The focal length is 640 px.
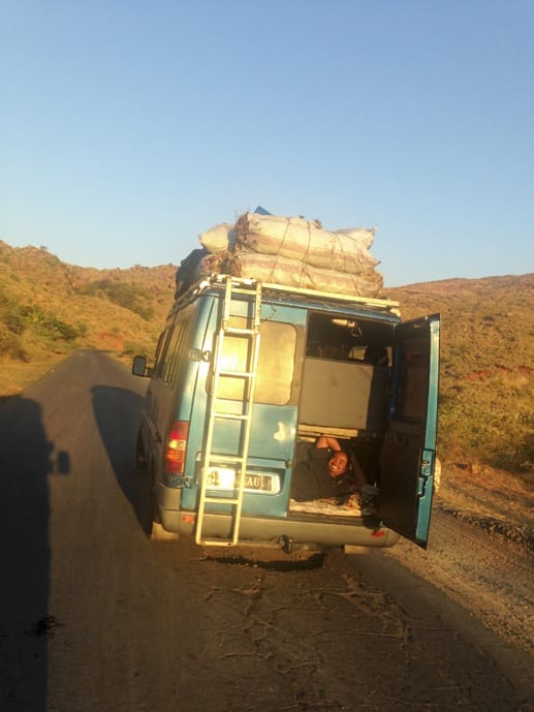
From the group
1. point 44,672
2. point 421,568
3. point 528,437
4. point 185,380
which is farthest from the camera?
point 528,437

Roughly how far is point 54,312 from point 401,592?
194 feet

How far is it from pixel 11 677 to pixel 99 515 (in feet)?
11.5

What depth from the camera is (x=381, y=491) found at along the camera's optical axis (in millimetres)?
5656

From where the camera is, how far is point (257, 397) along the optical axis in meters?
5.27

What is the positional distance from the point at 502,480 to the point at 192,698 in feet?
30.8

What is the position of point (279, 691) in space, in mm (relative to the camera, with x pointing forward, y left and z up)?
(3604, -69, -1878)

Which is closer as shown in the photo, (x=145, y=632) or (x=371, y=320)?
(x=145, y=632)

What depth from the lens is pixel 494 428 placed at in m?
14.8

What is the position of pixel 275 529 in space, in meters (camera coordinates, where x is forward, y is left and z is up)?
(5.25, -0.07, -1.41)

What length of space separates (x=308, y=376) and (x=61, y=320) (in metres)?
53.0

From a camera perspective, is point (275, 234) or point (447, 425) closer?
point (275, 234)

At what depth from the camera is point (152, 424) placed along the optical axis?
6988 mm

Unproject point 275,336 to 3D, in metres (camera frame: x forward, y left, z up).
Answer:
(5.34, -0.07, 0.16)

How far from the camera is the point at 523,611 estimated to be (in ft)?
17.4

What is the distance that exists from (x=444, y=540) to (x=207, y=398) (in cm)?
367

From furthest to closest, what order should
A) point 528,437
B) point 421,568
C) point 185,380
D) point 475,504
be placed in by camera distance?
point 528,437 → point 475,504 → point 421,568 → point 185,380

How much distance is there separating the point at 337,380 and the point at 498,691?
278 centimetres

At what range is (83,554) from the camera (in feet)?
18.5

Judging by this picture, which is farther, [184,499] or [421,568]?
[421,568]

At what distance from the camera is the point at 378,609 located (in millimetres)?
5023

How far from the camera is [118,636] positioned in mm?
4105

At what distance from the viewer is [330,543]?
5441mm
